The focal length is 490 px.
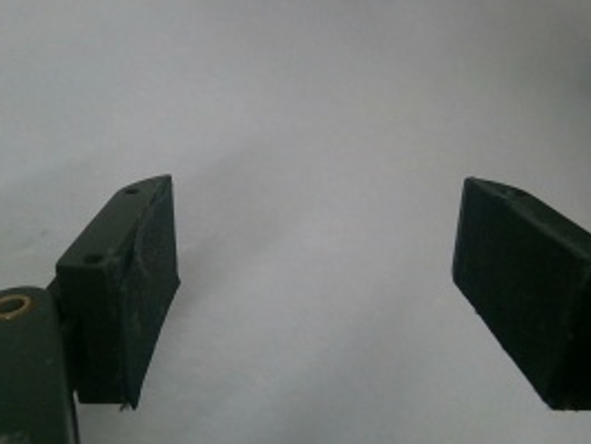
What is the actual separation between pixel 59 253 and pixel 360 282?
0.308 ft

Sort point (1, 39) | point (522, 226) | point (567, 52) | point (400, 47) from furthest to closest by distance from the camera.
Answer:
point (567, 52) → point (400, 47) → point (1, 39) → point (522, 226)

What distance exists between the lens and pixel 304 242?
16.1 cm

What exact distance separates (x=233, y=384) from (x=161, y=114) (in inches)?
3.36

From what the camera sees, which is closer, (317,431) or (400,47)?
(317,431)

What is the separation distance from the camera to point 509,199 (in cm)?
9.1

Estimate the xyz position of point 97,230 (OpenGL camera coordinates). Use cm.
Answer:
(-3.2, -0.1, -7.5)

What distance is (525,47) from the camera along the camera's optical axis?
266mm

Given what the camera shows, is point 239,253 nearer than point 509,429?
Yes

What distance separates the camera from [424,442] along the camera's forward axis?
0.155 meters

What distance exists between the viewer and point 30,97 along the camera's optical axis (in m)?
0.134

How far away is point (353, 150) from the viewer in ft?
0.603

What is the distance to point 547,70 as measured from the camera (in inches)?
10.55

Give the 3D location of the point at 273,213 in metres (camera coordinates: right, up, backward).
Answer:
(-0.008, 0.003, -0.159)

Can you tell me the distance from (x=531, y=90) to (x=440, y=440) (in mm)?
184

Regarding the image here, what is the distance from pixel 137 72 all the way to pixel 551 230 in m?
0.128

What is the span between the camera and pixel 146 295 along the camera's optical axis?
80 mm

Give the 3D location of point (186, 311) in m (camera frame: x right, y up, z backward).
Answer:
(-0.031, -0.025, -0.136)

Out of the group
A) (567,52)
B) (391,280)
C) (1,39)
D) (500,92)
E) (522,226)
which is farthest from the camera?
(567,52)

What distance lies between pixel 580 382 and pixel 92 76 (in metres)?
0.145

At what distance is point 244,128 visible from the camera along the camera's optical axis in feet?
0.542

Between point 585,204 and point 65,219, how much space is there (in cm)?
23.0

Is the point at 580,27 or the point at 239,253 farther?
the point at 580,27
